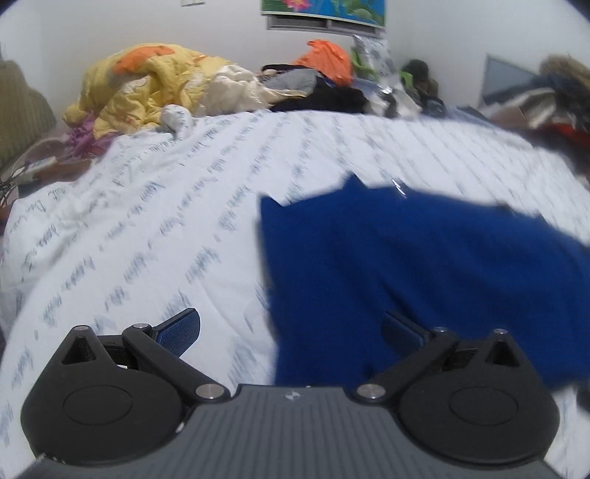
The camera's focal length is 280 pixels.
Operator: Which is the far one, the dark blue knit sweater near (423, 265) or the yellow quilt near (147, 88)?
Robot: yellow quilt
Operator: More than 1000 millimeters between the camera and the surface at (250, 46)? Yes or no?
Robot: yes
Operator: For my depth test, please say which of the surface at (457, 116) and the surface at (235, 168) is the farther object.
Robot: surface at (457, 116)
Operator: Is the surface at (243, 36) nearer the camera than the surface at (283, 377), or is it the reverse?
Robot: surface at (283, 377)
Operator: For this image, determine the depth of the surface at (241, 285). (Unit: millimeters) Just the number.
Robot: 227
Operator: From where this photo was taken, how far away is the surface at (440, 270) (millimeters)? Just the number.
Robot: 208
